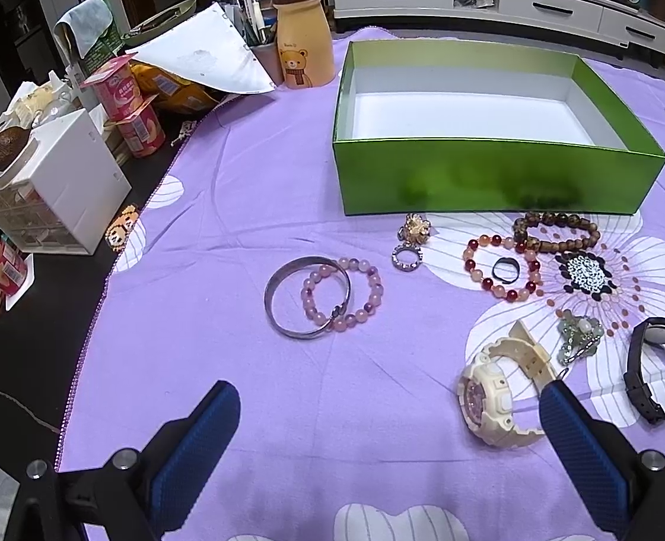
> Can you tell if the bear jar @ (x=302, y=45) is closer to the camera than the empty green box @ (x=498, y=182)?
No
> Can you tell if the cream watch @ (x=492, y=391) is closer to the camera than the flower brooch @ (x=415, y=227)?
Yes
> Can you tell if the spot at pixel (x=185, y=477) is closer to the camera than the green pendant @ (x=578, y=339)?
Yes
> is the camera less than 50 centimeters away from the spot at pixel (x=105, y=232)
Yes
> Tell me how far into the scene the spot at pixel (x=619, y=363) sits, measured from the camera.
187 millimeters
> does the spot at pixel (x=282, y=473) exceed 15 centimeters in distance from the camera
Yes
